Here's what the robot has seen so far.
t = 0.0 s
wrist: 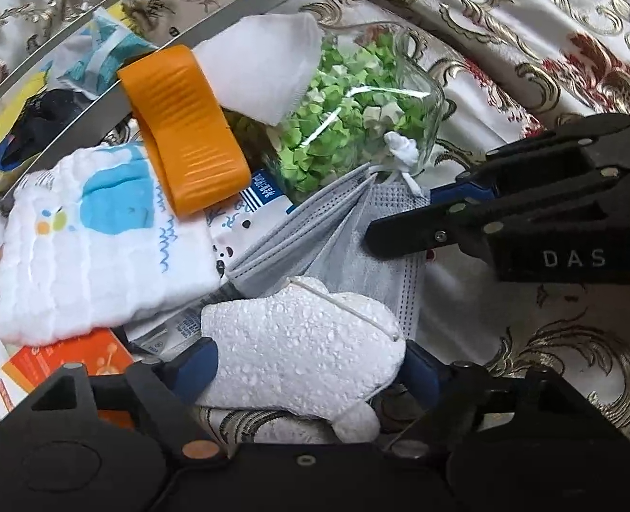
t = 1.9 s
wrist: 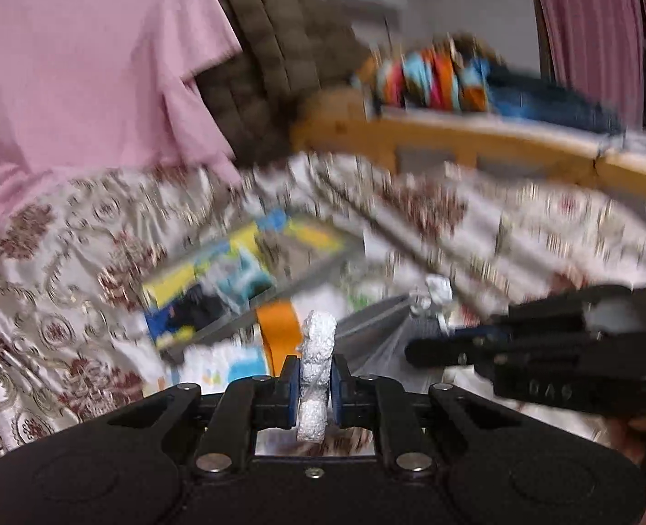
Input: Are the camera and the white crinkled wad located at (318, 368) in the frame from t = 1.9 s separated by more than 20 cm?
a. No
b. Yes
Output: a.
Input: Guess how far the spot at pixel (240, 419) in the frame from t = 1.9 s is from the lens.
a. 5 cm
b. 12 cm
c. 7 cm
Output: c.
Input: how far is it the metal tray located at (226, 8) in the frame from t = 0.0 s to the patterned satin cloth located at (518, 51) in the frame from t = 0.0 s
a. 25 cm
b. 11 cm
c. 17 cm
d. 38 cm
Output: a.
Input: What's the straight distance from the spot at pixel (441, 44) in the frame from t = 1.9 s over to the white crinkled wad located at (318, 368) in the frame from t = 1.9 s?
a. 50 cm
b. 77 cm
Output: b.
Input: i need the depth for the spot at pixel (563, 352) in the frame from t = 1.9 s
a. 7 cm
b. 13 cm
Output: b.
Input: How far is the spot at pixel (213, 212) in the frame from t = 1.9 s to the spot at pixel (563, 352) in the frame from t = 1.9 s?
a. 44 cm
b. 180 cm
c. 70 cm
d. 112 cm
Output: c.
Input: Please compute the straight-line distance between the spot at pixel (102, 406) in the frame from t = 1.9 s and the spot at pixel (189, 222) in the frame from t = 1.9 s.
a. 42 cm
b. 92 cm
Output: a.
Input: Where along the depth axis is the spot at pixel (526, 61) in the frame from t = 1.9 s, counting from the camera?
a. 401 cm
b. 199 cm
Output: b.
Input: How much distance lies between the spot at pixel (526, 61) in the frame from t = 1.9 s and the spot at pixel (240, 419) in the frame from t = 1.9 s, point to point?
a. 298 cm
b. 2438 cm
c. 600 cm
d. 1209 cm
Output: a.
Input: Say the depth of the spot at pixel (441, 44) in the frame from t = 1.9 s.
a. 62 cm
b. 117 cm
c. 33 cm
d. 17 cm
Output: a.
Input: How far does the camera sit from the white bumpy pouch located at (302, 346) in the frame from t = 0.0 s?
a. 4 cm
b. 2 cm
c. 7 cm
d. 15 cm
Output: d.
